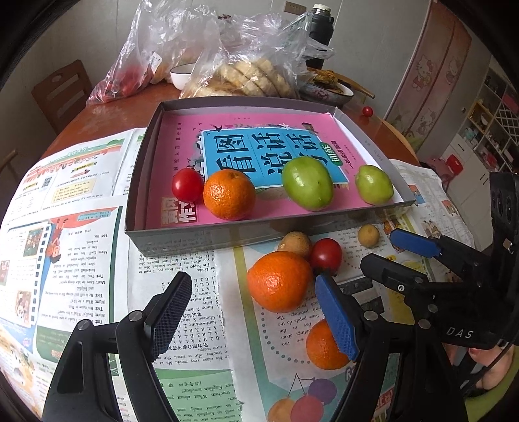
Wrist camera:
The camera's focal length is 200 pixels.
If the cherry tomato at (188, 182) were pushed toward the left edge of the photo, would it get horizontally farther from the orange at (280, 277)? Yes
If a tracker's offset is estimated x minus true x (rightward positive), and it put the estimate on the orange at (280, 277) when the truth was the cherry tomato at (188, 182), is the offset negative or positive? Positive
